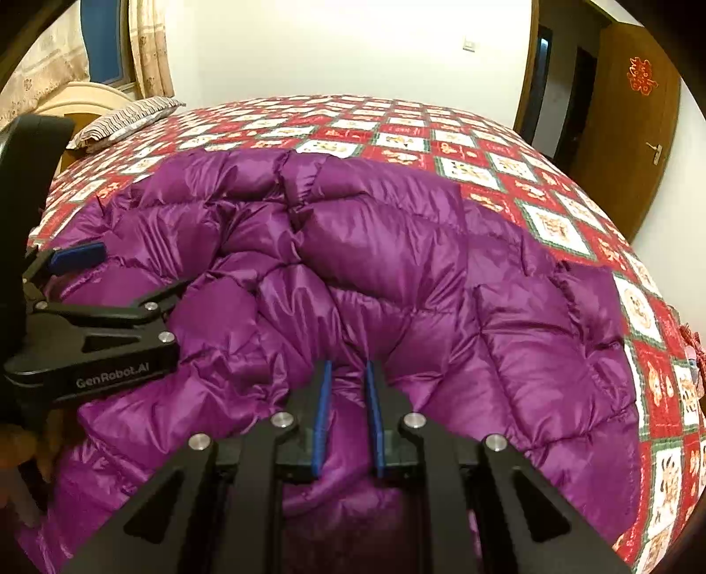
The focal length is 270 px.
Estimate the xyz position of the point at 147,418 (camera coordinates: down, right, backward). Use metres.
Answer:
(0.047, -0.080, -0.080)

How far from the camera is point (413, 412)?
3.16 inches

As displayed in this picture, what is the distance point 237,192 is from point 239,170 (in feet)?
0.054

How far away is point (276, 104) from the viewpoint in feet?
2.249

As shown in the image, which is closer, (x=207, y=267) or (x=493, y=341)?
(x=493, y=341)

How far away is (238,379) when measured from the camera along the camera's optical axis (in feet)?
0.318

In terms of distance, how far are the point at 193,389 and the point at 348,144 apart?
0.371 metres

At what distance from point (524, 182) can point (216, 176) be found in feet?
1.299

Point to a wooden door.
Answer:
(626,132)

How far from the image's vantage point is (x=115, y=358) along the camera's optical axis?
7.7 centimetres

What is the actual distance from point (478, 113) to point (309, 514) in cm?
218.0

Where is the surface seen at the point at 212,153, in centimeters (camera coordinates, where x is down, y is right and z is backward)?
(-11.4, -10.2, -16.9)

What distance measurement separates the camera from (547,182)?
1.081ft

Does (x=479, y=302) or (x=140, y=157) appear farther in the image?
(x=140, y=157)

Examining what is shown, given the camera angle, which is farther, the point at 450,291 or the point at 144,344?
the point at 450,291

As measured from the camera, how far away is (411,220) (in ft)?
0.448

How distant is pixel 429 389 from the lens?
103 millimetres

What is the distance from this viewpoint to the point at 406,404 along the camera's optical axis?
84mm
